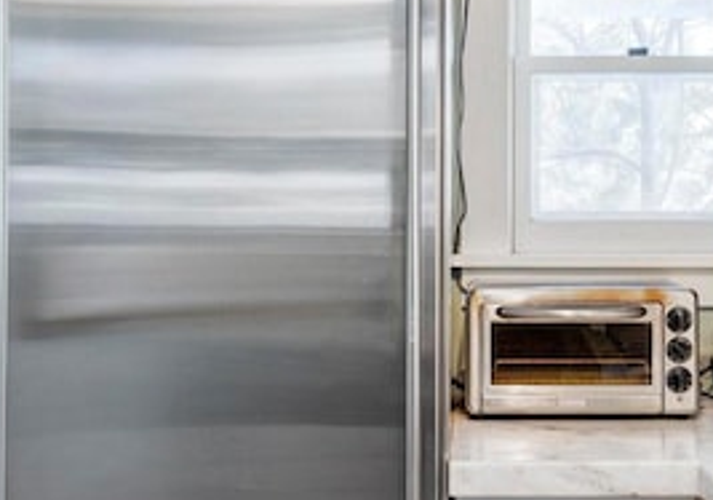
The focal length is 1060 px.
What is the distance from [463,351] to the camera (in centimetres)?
241

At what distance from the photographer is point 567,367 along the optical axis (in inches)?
85.2

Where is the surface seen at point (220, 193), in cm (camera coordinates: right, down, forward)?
(-23, -10, 187)

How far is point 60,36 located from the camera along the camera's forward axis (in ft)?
6.23

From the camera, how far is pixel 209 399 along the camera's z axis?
1.88m

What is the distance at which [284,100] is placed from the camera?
187 cm

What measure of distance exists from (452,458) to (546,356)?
413 mm

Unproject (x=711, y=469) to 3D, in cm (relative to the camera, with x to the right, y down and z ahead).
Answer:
(60, 37, 172)

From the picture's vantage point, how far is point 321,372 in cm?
187

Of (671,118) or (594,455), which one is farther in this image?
(671,118)

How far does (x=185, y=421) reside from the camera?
1.88 meters

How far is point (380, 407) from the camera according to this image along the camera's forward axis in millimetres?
1861

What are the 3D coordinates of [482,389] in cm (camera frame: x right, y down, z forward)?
(26, 29, 217)

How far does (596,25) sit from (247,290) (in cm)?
120

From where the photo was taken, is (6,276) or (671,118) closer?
(6,276)

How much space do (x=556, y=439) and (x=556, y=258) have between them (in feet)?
1.92

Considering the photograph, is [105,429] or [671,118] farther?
[671,118]

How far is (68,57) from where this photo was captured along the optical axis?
1897 millimetres

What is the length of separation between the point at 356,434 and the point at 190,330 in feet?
1.13

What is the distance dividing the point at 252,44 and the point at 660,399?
1.08 m

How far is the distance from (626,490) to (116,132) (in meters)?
1.08
